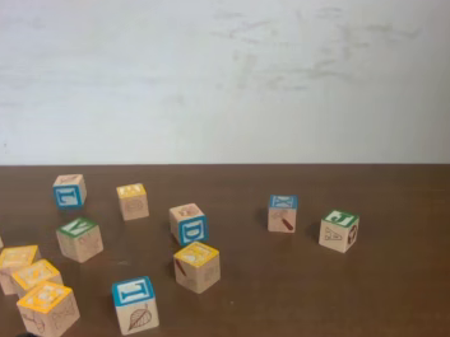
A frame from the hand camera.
Q: Taking x to grow rightward, would the offset dx = x_object - x_centre for the block seen at (135, 298) be negative or positive? Answer in JSON.
A: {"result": "negative"}
Q: Sorting by position in the frame with the highest in the image listed first, which of the blue-edged cube seen at (69, 183) or the block seen at (135, 298) comes first? Answer in JSON.
A: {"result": "the blue-edged cube"}
Q: Sweeping your gaze up the frame from its lower edge, which would you notice first, the blue-edged cube seen at (69, 183) or the block seen at (135, 298)? Answer in JSON.
A: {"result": "the block"}
Q: One statement says the blue-edged cube seen at (69, 183) is right of the image centre; another says it is left. Which should be rejected, the first or the second? Answer in JSON.
A: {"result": "the first"}
